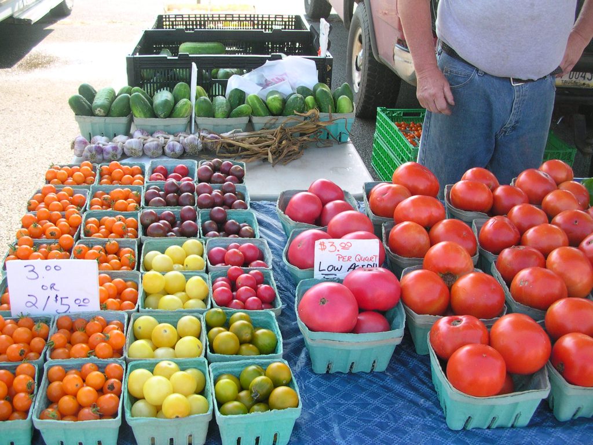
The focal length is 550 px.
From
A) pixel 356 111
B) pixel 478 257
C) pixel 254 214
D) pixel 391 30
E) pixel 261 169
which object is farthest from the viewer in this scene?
pixel 356 111

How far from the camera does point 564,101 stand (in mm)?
4328

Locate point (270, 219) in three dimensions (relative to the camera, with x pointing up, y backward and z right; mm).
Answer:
(15, -2576, -120)

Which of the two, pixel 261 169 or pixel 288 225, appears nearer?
pixel 288 225

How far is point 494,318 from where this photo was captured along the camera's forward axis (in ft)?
5.24

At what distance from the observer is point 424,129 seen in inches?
111

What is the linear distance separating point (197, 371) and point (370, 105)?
4755 mm

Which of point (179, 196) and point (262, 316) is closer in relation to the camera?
point (262, 316)

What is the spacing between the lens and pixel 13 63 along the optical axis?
7.46 meters

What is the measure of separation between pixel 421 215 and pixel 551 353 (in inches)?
24.9

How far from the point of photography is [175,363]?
1506 mm

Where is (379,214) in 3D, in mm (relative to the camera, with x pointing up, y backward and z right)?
(30, -2145, 319)

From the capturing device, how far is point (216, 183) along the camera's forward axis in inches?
104

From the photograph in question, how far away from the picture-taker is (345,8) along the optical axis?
6824mm

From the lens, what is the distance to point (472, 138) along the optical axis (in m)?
2.58

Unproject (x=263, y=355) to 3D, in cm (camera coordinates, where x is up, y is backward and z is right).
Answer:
(-38, -157, -9)

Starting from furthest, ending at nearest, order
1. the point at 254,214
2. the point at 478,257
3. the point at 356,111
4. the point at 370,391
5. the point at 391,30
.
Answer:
the point at 356,111
the point at 391,30
the point at 254,214
the point at 478,257
the point at 370,391

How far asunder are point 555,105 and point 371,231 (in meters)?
3.41

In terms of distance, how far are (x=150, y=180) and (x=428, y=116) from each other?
1.39 meters

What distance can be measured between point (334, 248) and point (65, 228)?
114 centimetres

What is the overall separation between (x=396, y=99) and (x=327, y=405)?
15.5 ft

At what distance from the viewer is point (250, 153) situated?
319 centimetres
